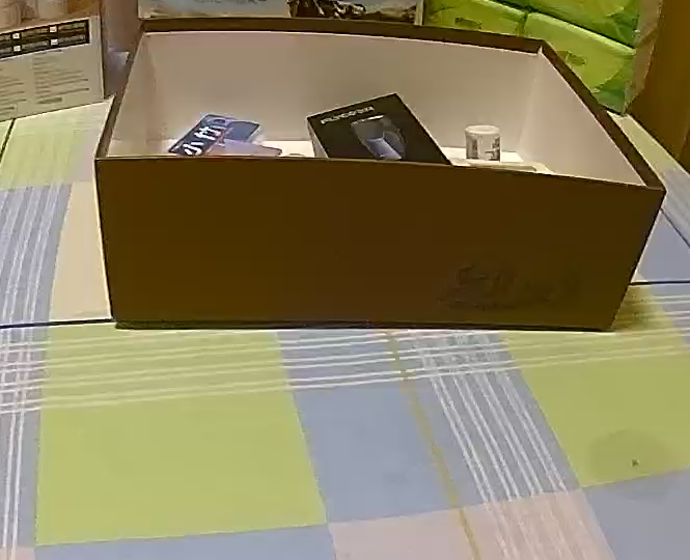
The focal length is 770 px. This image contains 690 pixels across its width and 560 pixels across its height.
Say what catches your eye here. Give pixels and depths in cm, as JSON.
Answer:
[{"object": "blue-purple packet", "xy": [216, 132], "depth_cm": 57.2}, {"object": "small white bottle", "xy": [484, 140], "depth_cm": 56.9}, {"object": "white product box", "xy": [27, 29], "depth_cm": 59.2}, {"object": "black box", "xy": [377, 130], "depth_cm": 55.8}, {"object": "brown open box", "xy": [380, 262], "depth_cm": 43.1}]

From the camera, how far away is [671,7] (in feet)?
2.906

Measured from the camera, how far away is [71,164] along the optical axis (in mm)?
580

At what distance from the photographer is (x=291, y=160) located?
0.388 meters

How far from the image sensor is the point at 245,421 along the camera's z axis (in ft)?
1.283

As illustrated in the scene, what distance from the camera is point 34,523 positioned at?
0.325m

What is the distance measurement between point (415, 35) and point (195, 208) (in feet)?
0.896

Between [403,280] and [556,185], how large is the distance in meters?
0.103

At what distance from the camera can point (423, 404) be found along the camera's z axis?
16.37 inches

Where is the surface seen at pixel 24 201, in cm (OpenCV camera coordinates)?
(-23.3, -6.4, 53.5)

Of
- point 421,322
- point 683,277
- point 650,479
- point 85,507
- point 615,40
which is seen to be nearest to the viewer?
point 85,507

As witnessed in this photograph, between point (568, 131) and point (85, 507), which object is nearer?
point (85, 507)

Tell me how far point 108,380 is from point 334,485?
0.139m

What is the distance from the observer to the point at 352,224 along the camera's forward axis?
1.358ft

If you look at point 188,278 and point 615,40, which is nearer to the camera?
point 188,278

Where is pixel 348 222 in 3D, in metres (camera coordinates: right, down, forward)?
(0.002, -0.031, 0.414)

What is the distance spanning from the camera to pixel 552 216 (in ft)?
1.385

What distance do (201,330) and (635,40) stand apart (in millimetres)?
536
